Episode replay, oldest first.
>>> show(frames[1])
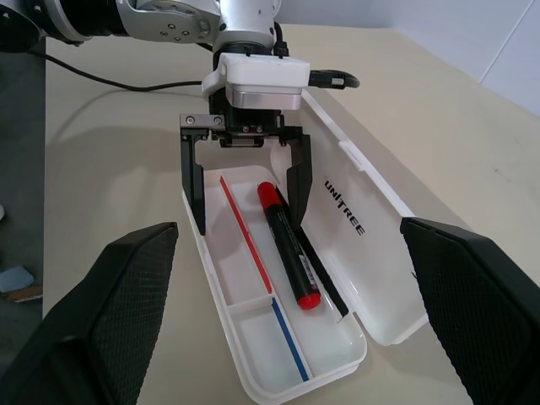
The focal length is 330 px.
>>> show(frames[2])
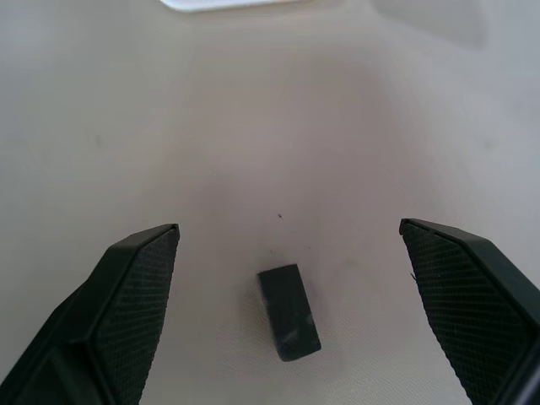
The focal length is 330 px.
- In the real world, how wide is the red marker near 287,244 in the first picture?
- 1.8 centimeters
